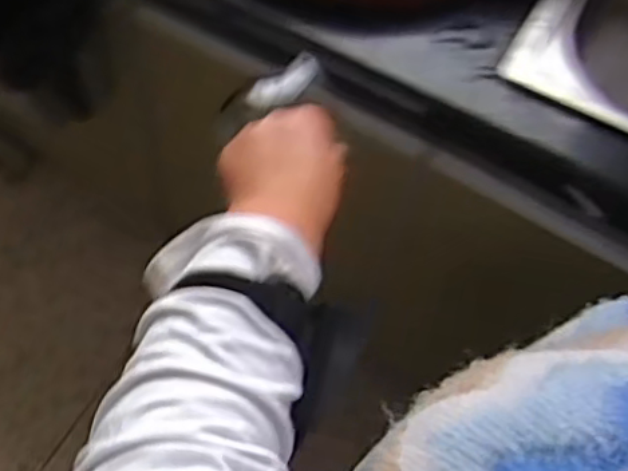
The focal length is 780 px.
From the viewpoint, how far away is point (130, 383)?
35.1 cm

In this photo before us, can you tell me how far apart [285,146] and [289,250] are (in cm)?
10.4

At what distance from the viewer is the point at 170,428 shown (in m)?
0.325

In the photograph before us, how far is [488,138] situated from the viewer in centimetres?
73.7

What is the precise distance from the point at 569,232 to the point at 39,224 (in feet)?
3.191

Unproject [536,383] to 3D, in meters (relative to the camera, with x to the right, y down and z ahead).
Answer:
(0.072, 0.049, 0.275)

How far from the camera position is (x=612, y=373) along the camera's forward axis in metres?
0.271

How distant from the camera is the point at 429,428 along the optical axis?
0.298 m

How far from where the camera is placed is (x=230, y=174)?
1.609 feet

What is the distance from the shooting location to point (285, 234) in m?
0.417

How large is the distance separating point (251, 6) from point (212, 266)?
42.3cm

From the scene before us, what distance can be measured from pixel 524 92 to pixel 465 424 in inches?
20.23

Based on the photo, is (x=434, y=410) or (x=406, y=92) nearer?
(x=434, y=410)

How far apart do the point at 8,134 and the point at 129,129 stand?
1.388 feet

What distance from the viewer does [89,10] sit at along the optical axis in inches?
34.81

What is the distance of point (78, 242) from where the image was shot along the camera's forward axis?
1.439m

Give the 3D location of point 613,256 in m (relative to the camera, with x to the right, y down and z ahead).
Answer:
(0.281, 0.019, 0.803)

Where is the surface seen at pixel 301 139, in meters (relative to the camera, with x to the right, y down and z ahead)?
(-0.009, -0.061, 0.503)

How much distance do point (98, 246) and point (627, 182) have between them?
0.999 m
